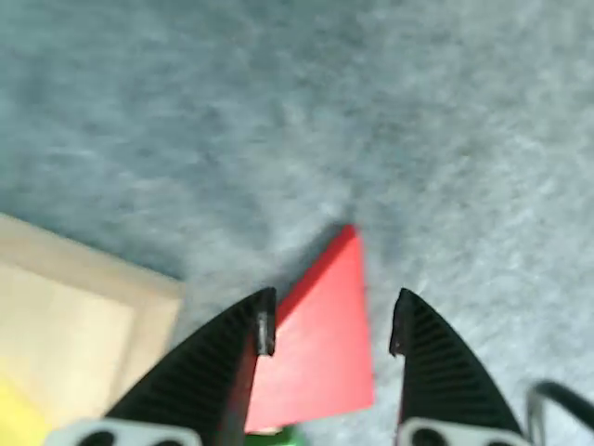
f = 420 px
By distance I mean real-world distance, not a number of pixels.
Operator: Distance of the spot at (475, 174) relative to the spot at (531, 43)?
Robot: About 1.4in, straight-line.
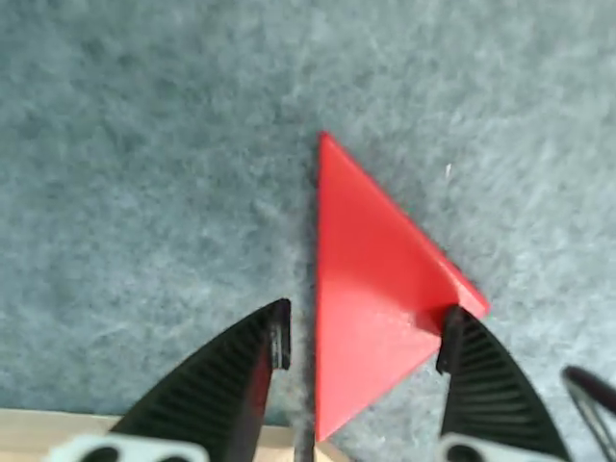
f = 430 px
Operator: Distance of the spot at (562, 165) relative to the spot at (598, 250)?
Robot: About 1.1in, straight-line.
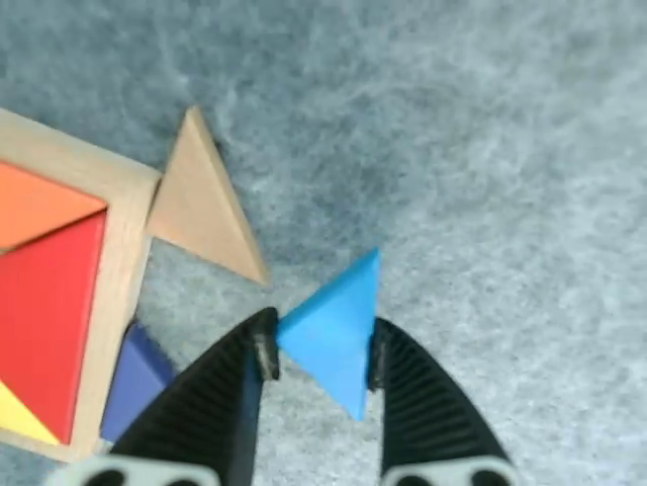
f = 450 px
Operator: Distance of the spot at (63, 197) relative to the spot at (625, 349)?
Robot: About 6.4in, straight-line.
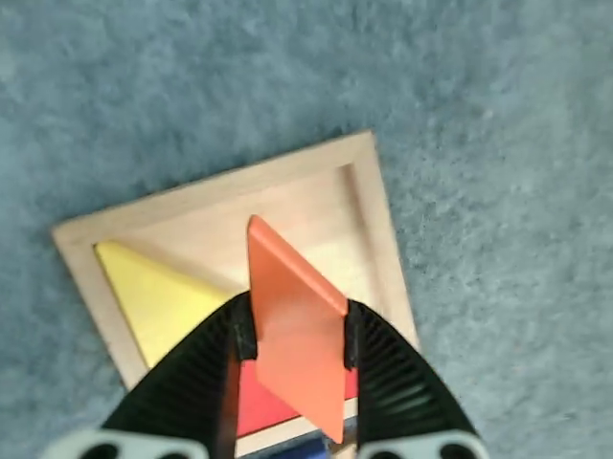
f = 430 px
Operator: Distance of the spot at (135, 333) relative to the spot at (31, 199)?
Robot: About 2.4in, straight-line.
